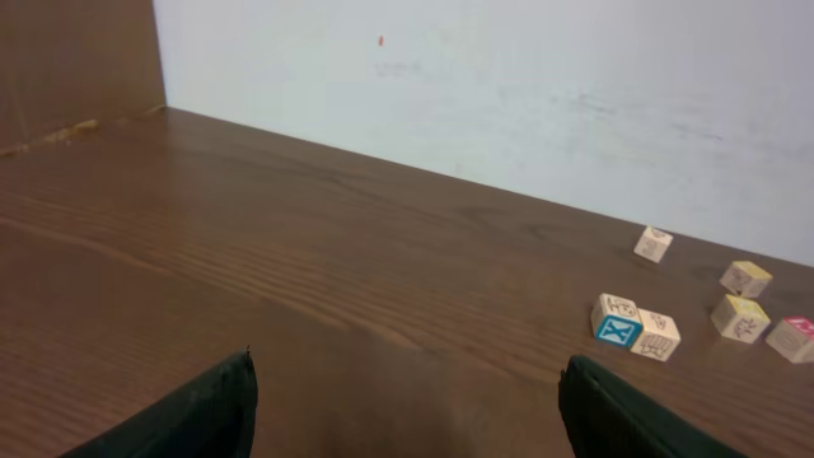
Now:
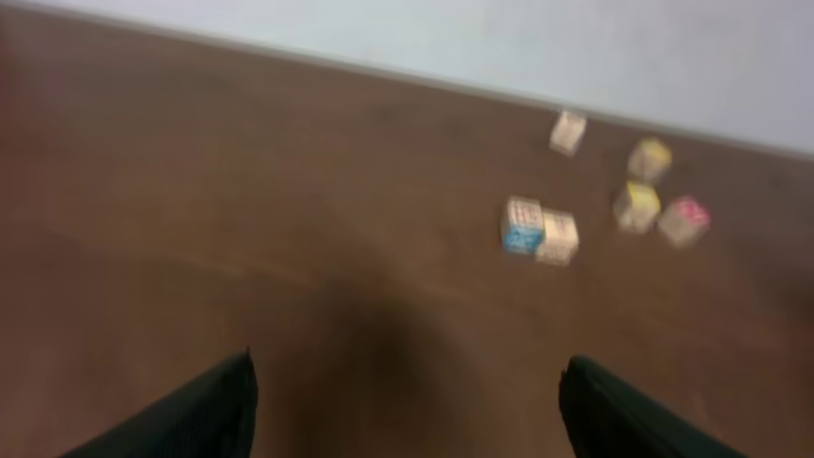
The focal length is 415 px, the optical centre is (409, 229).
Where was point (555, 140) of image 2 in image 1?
[639, 250]
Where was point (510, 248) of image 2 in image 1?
[603, 341]
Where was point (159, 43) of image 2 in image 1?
[290, 148]
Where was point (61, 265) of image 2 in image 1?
[192, 297]
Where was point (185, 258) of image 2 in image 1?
[294, 307]
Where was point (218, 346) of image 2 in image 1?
[316, 387]
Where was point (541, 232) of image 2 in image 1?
[638, 325]
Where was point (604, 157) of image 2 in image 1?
[694, 272]
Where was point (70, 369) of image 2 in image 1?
[185, 383]
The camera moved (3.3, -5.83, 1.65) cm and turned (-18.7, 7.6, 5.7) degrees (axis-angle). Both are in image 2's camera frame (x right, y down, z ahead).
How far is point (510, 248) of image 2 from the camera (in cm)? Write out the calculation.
Same point in image 1: (603, 341)
Lens distortion: small
Corrected for the turn = (603, 341) rotated by (18.7, -7.6, -5.7) degrees = (538, 185)
Parallax in y = 185 - 248 = -63 px
Pixels from centre = 185 - 229 = -44 px
Depth = (focal length · move down - pixels from centre · move ahead) / parallax = (415 · (-5.83) - (-44) · 1.65) / (-63) = (-2419.45 - (-72.6)) / (-63) = -2346.85 / (-63) = 37.3 cm
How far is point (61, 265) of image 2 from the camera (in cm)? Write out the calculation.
Same point in image 1: (192, 297)
Lens distortion: small
Corrected for the turn = (192, 297) rotated by (18.7, -7.6, -5.7) degrees = (120, 186)
Parallax in y = 186 - 265 = -79 px
Pixels from centre = 186 - 229 = -43 px
Depth = (focal length · move down - pixels from centre · move ahead) / parallax = (415 · (-5.83) - (-43) · 1.65) / (-79) = (-2419.45 - (-70.95)) / (-79) = -2348.5 / (-79) = 29.7 cm
